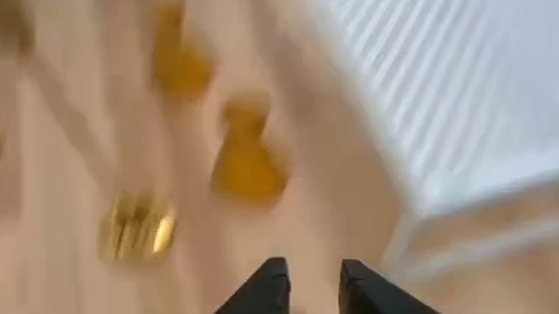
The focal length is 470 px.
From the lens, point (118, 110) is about 473 millimetres away.
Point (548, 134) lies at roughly 280 millimetres from the camera.
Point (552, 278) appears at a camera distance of 369 millimetres.
